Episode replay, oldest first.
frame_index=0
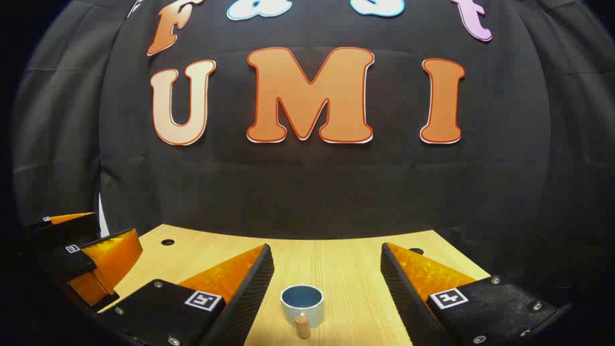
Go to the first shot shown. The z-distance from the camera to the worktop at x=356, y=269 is 51.5 cm.
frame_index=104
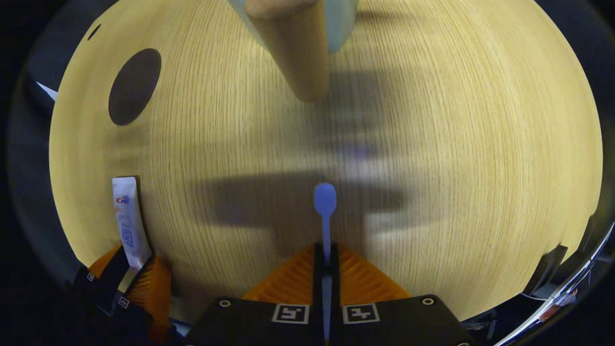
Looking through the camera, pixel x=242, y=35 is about 13.9 cm away.
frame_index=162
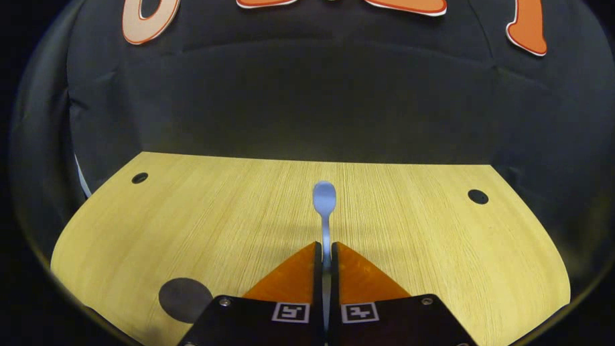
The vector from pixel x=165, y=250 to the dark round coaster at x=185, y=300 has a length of 10.1 cm.
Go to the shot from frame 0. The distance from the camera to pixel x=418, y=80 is 55.7 cm.
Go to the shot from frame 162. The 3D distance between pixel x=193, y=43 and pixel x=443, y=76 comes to 50.5 cm.
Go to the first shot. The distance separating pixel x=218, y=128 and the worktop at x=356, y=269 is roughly 60.5 cm.
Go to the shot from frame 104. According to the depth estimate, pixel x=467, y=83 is 12.6 cm from the camera.
